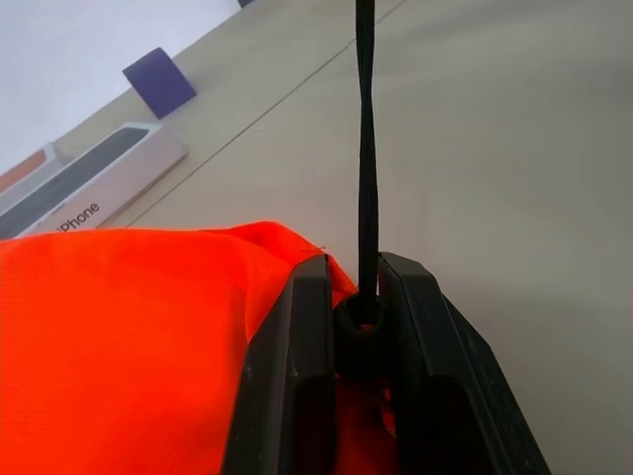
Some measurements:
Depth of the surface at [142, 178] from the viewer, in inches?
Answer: 11.0
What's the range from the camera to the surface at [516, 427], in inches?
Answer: 2.2
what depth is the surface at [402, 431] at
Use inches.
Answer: 2.7
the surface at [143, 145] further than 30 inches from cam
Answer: No
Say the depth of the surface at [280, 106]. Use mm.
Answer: 285
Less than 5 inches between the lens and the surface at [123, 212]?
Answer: No
